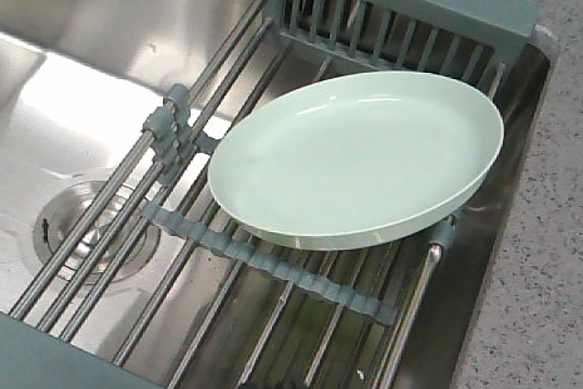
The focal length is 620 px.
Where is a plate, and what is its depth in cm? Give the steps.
Location: (355, 161)
Edge pixels: (209, 182), (502, 140)
Size in pixels = sqrt((502 - 209)**2 + (182 - 140)**2) = 296 px
Actual size ~ 17.8 cm
Depth = focal length * actual size / size in pixels = 620 * 17.8 / 296 = 37.3 cm
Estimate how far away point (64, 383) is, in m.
0.275
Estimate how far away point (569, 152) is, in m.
0.370
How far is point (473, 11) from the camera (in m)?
0.414
